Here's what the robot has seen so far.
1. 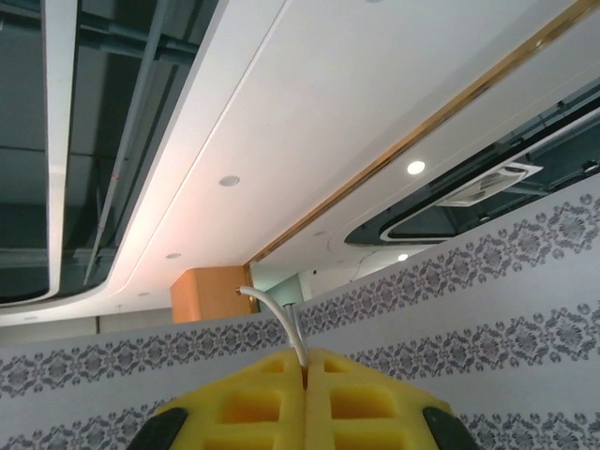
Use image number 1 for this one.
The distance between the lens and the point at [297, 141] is 2.23 metres.
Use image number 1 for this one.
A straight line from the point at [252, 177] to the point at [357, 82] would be 0.98 metres long.
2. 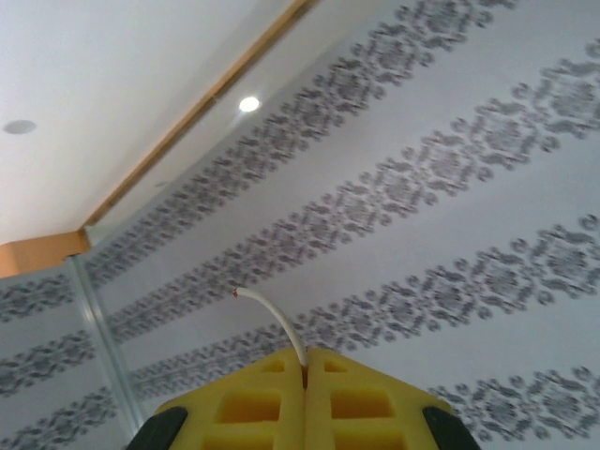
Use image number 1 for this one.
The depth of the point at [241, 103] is 1.80 metres.
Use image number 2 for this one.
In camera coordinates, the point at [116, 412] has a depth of 0.80 metres.
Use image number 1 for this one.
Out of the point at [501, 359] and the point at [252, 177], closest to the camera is the point at [501, 359].
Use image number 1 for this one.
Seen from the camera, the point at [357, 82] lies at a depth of 1.86 metres.
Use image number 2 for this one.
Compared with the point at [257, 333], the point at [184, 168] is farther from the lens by 2.89 metres.
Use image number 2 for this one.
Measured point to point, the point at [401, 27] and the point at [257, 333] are 0.47 metres apart.
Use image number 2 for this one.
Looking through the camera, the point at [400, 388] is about 0.07 metres away.
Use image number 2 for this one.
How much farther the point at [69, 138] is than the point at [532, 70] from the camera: 1.93 metres.
